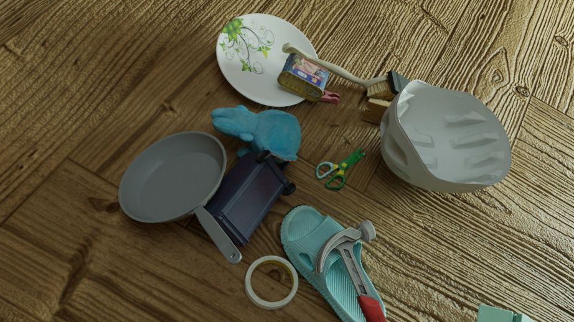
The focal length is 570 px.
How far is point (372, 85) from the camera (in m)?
1.221
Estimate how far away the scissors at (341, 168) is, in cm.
117.7
